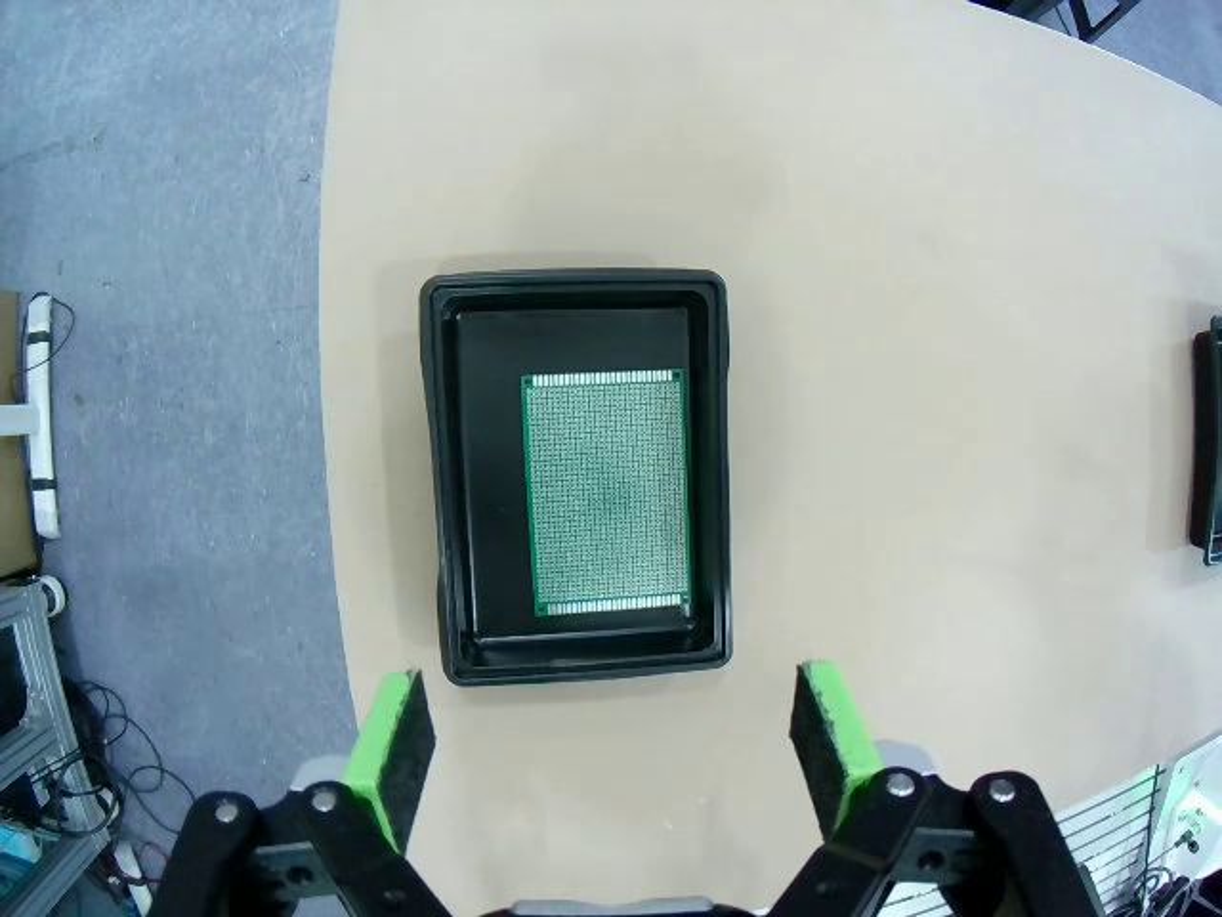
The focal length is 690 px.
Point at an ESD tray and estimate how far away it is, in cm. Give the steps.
Pixel: (438, 478)
Endpoints: (571, 270), (590, 678)
Size in the image = √((590 - 571)² + (678 - 270)²) = 408 px
Real size ≈ 19.1 cm
Distance = focal length × real size / size in the image = 690 × 19.1 / 408 = 32.3 cm
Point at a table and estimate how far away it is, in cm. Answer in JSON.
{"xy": [919, 383], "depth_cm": 35.9}
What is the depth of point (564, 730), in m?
0.349
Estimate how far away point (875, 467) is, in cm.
36.0
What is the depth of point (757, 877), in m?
0.375
